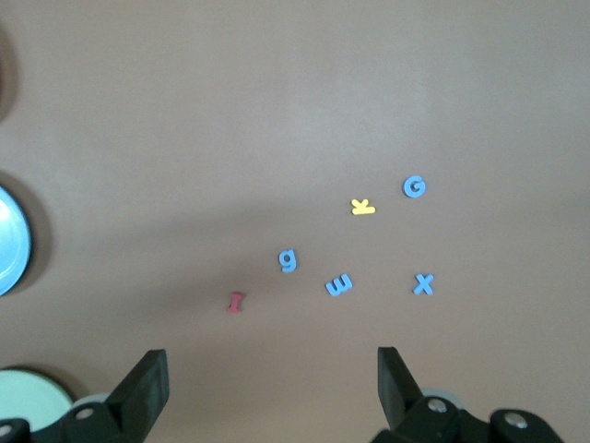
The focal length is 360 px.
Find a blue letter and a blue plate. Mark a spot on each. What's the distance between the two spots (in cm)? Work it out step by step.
Blue letter: pixel (288, 260), depth ≈ 53.8 cm
Blue plate: pixel (15, 233), depth ≈ 51.2 cm
Offset in the image plane ≈ 39.8 cm
Depth offset = 53.8 − 51.2 = 2.6 cm
Straight-line distance = √(offset in the image plane² + depth offset²) = √(39.8² + 2.6²) = 39.9 cm
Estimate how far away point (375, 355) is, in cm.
56.7
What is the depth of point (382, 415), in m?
0.585
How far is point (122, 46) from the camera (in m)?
0.490
